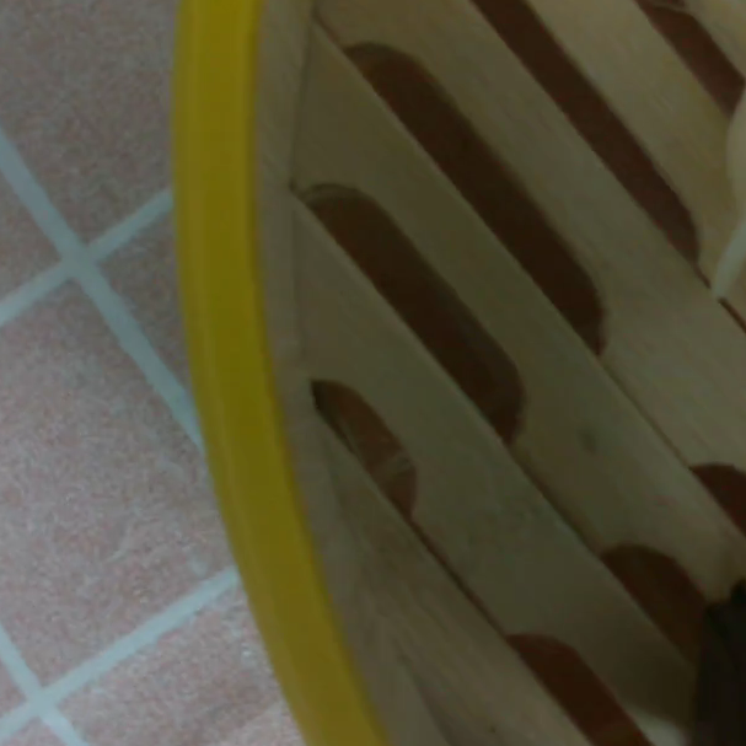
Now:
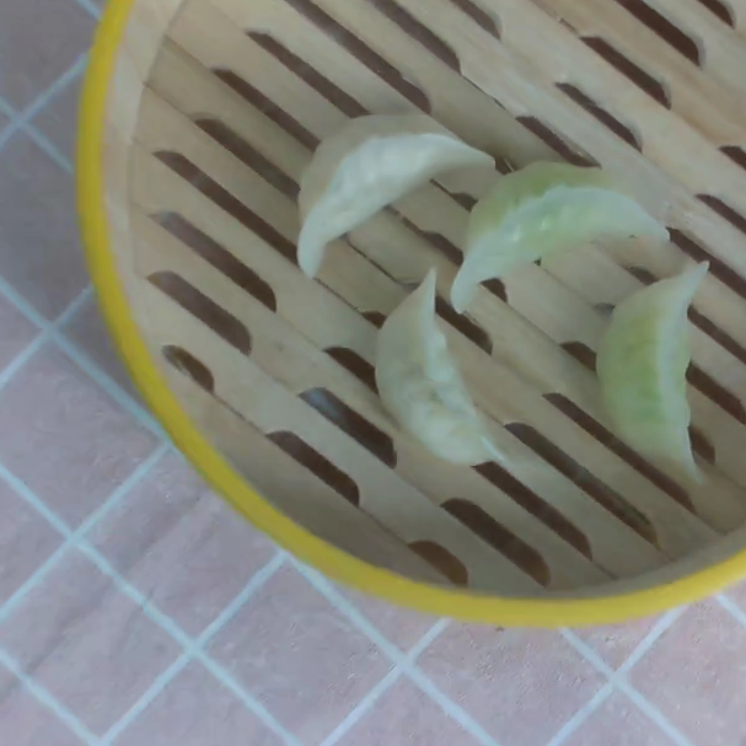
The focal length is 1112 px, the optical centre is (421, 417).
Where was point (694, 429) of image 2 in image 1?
out of view
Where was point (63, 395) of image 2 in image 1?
[76, 401]
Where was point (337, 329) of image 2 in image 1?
[736, 427]
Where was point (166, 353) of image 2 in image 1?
[319, 397]
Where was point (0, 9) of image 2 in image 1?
out of view
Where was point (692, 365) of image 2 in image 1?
out of view
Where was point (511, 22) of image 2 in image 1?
out of view
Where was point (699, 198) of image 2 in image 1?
out of view
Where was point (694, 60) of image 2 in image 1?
out of view
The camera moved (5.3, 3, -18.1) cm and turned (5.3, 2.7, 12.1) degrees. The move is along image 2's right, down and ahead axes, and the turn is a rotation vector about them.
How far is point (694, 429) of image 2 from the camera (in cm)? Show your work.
Same point in image 1: out of view, so can't triangulate
Depth by eye ≈ 30.7 cm
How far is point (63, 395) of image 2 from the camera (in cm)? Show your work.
Same point in image 1: (76, 401)
Lens distortion: small
With the camera's turn undone = (76, 401) rotated by (-5.3, -2.7, -12.1) degrees = (31, 584)
Parallax in y = 584 − 395 = 189 px
Pixels from centre = 584 − 417 = 167 px
Depth = (focal length × move down − pixels from centre × move ahead) / parallax = (1112 × 3 − 167 × (-18.1)) / 189 = (3336 − (-3022.7)) / 189 = 6358.7 / 189 = 33.6 cm
